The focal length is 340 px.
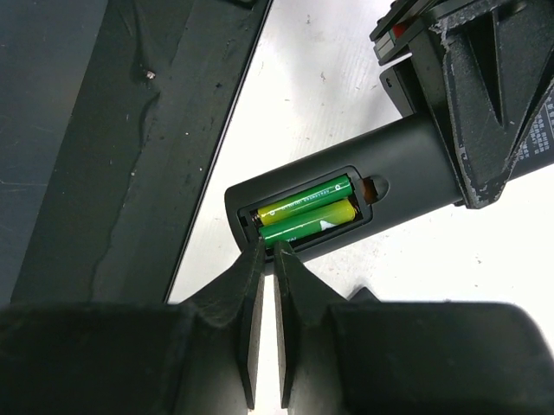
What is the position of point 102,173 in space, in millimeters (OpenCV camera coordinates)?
(-157, -30, 309)

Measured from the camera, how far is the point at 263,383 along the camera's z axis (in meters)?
0.323

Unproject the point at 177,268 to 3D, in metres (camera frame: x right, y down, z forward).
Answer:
(-0.090, 0.058, 0.316)

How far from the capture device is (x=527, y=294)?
32.6 cm

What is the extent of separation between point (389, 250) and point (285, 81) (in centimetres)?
18.4

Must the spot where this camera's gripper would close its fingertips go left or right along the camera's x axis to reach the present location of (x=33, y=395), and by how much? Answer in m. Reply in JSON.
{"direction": "left", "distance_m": 0.018}

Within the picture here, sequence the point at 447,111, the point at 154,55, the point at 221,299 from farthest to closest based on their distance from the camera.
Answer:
the point at 154,55
the point at 447,111
the point at 221,299

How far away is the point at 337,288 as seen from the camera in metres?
0.321

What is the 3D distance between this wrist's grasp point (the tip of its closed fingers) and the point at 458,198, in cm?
9.5

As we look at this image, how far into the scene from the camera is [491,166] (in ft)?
0.486

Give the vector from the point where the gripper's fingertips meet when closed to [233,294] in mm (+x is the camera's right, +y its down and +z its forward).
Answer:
(-8, 4, -63)

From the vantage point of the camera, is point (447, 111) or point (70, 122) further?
point (70, 122)

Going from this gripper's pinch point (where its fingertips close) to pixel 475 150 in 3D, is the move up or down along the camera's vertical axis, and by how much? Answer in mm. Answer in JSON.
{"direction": "up", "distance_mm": 43}

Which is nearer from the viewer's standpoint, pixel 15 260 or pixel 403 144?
pixel 403 144

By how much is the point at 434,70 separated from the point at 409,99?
3.2 centimetres

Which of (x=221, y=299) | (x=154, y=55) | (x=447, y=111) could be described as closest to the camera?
(x=221, y=299)

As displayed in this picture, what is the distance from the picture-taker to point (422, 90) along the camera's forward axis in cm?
15.0

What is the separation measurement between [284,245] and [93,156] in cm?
24.9

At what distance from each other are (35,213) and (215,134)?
0.179 meters

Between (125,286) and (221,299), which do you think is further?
(125,286)

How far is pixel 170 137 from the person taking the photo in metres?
0.310

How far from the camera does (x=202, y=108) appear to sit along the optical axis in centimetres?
31.0

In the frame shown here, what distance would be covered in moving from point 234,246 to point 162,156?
0.105m

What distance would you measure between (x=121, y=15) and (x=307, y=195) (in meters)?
0.268

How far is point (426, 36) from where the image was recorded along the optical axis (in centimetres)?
13.1

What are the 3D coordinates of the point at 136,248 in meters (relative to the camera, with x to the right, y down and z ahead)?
(-0.128, 0.039, 0.313)

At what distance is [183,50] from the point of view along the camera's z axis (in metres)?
0.307
